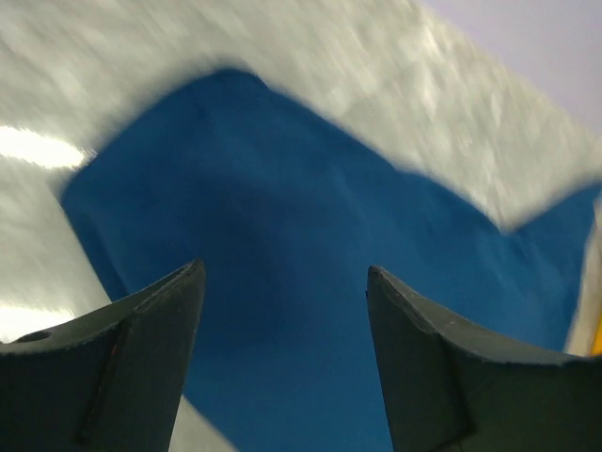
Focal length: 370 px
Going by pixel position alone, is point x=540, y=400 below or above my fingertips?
Below.

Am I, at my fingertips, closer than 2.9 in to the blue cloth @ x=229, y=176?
No.

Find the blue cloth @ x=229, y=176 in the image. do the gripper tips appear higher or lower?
Lower.

